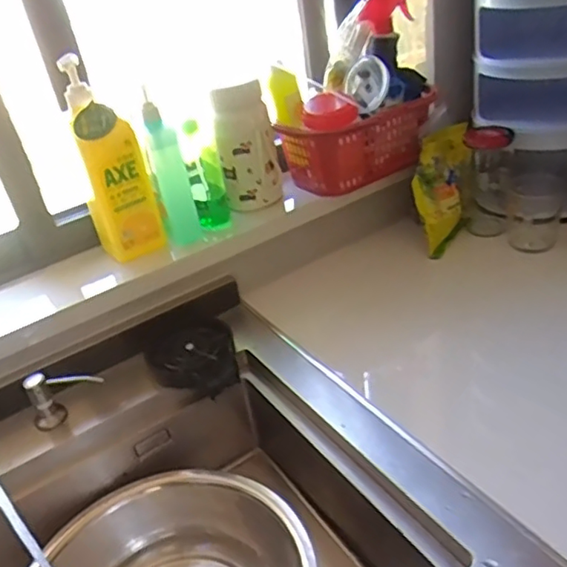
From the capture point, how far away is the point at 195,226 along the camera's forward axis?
904 mm

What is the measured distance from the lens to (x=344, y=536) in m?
0.745

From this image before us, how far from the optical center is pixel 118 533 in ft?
2.376

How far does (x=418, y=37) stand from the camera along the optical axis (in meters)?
1.054

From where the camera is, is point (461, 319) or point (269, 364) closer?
point (269, 364)

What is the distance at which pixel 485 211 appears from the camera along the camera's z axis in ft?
3.515

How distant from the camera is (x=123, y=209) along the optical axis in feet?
2.749

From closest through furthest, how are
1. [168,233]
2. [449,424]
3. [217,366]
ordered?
1. [217,366]
2. [168,233]
3. [449,424]

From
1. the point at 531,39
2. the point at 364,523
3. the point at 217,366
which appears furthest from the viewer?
the point at 531,39

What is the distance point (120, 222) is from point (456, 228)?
56.0 cm

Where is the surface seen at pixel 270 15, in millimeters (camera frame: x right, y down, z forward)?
(-22, -464, 1012)

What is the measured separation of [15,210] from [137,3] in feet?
1.658

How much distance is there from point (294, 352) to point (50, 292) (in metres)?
0.411

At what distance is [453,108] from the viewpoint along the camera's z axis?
1.052m

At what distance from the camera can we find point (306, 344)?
4.231ft

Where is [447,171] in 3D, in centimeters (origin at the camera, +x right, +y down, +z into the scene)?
(28.8, -19.8, 103.1)

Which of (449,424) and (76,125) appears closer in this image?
(76,125)

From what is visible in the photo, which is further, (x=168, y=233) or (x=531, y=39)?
(x=531, y=39)

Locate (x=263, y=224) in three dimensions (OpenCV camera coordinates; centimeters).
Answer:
(-3.5, -10.1, 100.2)

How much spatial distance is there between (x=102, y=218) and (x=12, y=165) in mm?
138

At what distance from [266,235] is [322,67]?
31.0 cm

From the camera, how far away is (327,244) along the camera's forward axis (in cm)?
114.1

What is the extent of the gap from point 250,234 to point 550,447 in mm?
883
